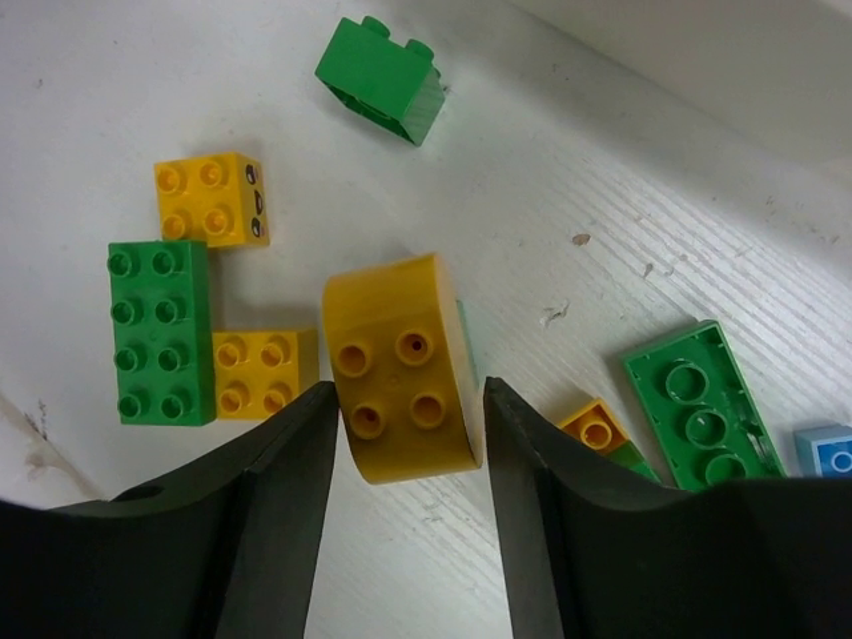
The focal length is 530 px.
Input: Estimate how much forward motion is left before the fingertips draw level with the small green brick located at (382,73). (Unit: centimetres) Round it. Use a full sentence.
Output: To be level with the small green brick located at (382,73), the gripper must still advance 7 cm.
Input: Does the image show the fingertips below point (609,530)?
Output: No.
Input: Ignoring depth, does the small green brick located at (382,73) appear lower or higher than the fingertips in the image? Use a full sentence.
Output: In the image, the small green brick located at (382,73) appears higher than the fingertips.
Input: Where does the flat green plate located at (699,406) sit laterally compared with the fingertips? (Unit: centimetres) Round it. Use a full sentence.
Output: Lining my fingers up with the flat green plate located at (699,406) takes a sideways move of 9 cm right.
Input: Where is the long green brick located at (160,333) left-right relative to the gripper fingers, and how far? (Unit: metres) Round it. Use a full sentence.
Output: In the left-right direction, the long green brick located at (160,333) is displaced from the claw by 0.09 m left.
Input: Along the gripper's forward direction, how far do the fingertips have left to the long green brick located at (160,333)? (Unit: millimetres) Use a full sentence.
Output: For the fingertips to be even with the long green brick located at (160,333), the arm must advance 30 mm.
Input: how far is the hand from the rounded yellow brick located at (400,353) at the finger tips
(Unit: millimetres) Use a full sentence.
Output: The rounded yellow brick located at (400,353) sits 20 mm from the gripper's fingertips.
